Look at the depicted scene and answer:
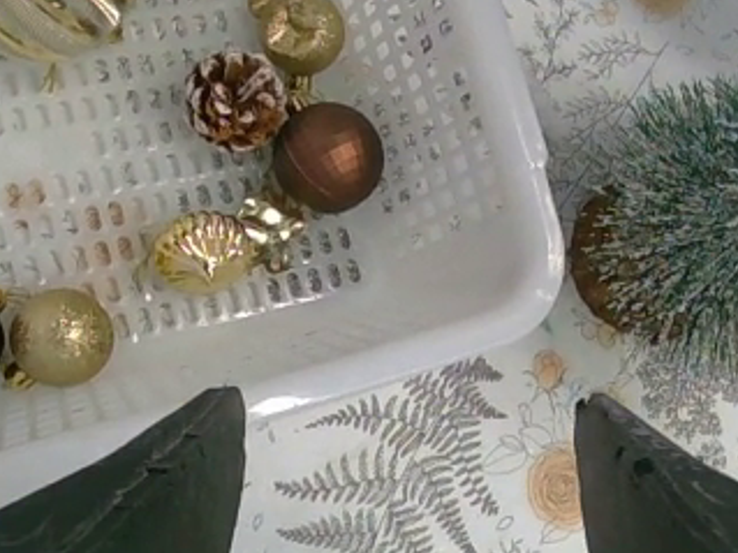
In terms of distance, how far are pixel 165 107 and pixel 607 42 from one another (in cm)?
24.1

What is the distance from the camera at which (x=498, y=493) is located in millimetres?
420

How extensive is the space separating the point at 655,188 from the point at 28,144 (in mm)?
267

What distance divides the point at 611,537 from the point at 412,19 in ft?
0.94

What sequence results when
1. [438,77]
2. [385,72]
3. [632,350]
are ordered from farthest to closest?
[632,350]
[385,72]
[438,77]

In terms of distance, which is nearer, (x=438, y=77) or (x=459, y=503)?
(x=438, y=77)

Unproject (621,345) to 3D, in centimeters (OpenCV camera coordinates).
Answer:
(12.9, 3.6, 45.4)

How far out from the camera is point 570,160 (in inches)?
18.40

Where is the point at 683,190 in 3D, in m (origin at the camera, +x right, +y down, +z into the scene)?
(0.128, -0.035, 0.361)

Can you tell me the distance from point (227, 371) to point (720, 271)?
0.21m

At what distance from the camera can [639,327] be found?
0.45m

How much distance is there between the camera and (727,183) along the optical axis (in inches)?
13.31

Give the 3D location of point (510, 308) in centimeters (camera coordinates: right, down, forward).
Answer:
(5.1, 1.2, 32.3)

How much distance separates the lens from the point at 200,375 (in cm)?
39.2

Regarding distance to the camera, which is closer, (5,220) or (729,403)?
(5,220)

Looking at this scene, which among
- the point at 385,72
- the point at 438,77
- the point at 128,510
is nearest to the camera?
the point at 128,510

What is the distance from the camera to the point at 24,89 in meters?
0.40

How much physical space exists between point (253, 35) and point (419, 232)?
12.6 centimetres

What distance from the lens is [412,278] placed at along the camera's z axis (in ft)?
1.33

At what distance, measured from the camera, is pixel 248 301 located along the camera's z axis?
40.5 centimetres

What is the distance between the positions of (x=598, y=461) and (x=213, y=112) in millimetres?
276

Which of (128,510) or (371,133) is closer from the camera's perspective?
(128,510)

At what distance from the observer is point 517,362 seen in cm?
43.7
